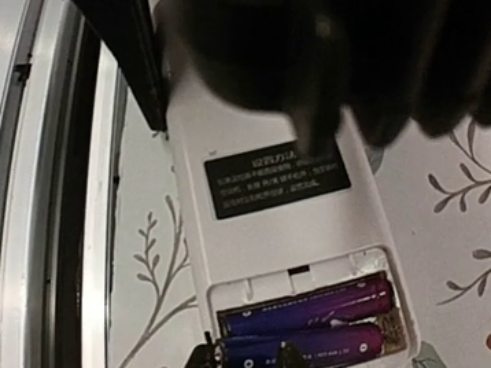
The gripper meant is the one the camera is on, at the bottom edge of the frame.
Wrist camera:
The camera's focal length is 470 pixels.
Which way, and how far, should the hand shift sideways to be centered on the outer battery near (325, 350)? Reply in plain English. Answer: About 0.020m to the right, I think.
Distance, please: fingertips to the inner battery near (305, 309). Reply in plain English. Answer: Approximately 0.024m.
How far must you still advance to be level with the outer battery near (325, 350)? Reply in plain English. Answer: Looks like 0.007m.
